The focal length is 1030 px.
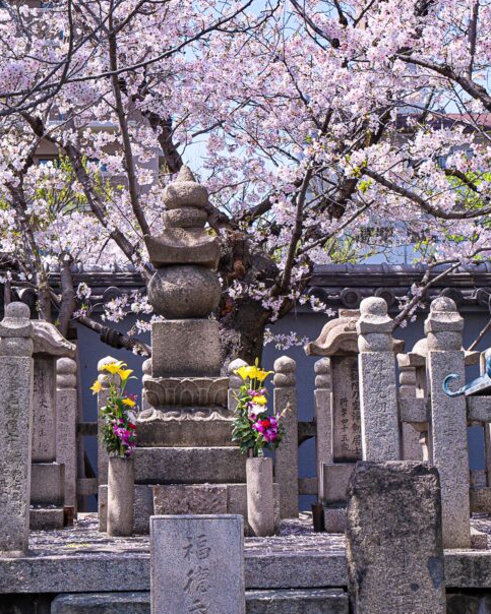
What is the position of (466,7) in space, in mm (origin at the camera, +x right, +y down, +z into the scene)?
(2268, -3077, 10574)

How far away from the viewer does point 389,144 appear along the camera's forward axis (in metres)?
10.6

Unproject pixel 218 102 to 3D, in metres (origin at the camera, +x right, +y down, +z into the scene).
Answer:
(-0.32, -2.38, 11.85)

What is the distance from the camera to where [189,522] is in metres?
5.68

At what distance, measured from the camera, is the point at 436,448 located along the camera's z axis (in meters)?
7.01

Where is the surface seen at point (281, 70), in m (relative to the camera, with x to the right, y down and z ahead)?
(0.40, -2.65, 11.46)

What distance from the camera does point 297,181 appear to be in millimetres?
11616

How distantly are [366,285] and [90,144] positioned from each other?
17.0 ft

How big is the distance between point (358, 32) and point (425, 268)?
5563 mm

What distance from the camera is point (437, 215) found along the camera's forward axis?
9187 millimetres

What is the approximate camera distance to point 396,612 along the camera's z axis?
250 inches

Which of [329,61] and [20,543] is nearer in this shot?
[20,543]

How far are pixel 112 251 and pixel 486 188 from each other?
255 inches

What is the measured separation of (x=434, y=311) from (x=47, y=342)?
368cm

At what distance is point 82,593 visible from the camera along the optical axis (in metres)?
6.64

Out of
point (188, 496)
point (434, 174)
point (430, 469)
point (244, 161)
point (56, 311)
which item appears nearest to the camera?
point (430, 469)

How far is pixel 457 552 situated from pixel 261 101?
6.41 meters

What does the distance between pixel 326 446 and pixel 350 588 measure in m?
2.70

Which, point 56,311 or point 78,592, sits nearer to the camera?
point 78,592

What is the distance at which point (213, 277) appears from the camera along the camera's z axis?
9127 millimetres

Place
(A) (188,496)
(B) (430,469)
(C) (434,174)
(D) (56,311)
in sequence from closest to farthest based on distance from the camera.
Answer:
1. (B) (430,469)
2. (A) (188,496)
3. (C) (434,174)
4. (D) (56,311)

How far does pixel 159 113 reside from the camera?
11.9m

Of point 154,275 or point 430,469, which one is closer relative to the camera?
point 430,469
